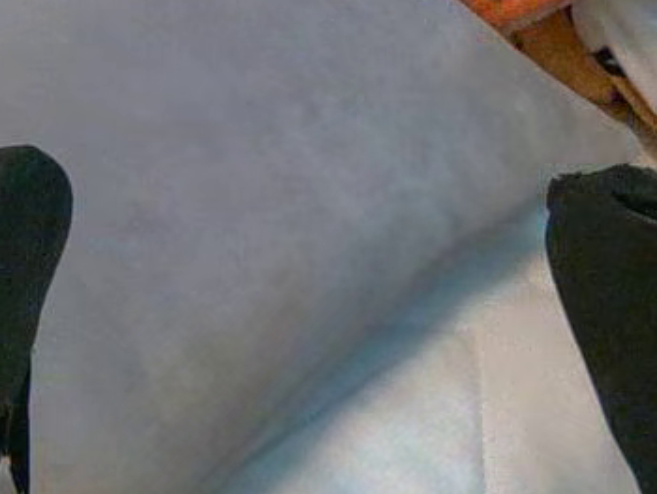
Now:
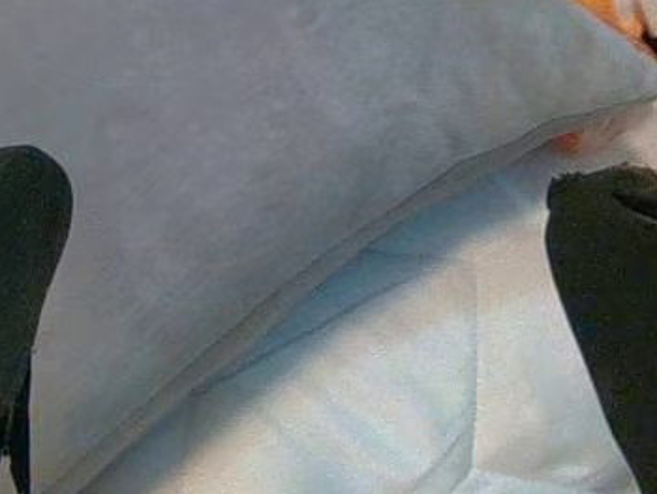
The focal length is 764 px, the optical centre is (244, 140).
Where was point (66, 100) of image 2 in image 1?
hidden
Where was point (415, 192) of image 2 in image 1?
[420, 279]
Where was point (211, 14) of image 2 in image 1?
[213, 114]
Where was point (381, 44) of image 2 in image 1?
[381, 134]
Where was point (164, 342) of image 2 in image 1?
[184, 456]
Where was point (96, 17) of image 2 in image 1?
[99, 124]
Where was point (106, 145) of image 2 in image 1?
[117, 257]
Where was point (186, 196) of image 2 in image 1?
[200, 305]
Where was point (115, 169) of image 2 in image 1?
[128, 282]
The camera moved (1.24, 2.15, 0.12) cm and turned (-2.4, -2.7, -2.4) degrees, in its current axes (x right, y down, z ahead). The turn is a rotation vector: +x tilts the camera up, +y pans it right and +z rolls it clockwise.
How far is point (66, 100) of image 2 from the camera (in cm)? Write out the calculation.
Same point in image 1: hidden, so can't triangulate
Depth by eye ≈ 22.2 cm
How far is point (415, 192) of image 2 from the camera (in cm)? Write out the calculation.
Same point in image 1: (420, 279)
Lens distortion: small
Without the rotation = (420, 279) rotated by (2.4, 2.7, 2.4) degrees = (452, 256)
Shift in y = 256 - 192 = 64 px
Pixels from centre = 256 - 140 = 116 px
Depth = (focal length * move down - pixels from centre * move ahead) / shift = (764 * 2.15 - 116 * 0.12) / 64 = (1642.6 - 13.92) / 64 = 1628.68 / 64 = 25.4 cm
